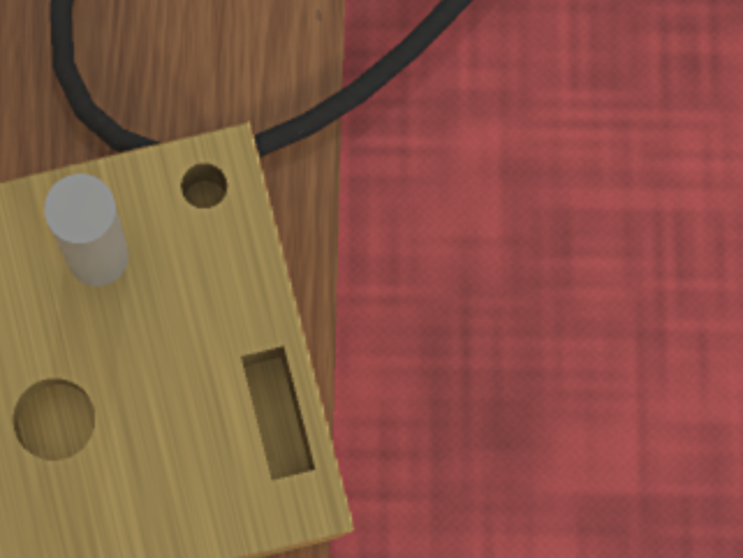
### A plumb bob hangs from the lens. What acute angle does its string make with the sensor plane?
79 deg.

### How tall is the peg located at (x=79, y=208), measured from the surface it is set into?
5.0cm.

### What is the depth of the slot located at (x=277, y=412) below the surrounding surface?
1.9cm.

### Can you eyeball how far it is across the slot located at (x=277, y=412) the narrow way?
1.0cm.

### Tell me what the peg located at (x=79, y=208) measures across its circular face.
1.4cm.

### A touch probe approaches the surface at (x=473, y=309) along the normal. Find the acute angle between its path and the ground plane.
90 deg.

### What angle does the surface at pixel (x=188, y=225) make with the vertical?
90 deg.

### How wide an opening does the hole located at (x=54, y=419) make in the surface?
1.8cm.

